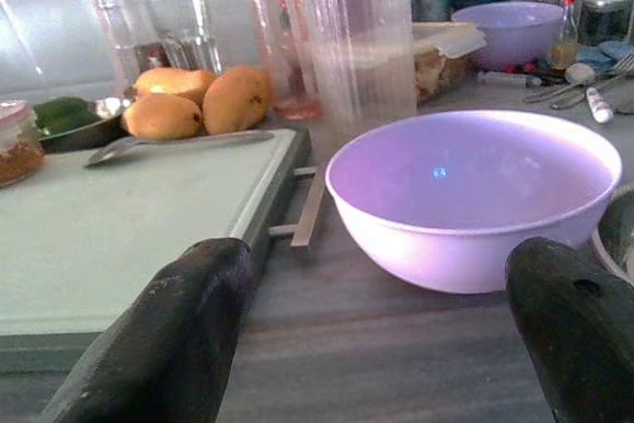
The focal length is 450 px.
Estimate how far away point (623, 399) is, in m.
0.061
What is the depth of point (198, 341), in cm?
6.8
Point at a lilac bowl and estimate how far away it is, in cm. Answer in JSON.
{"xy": [439, 193], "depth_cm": 26.8}
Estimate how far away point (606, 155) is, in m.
0.210
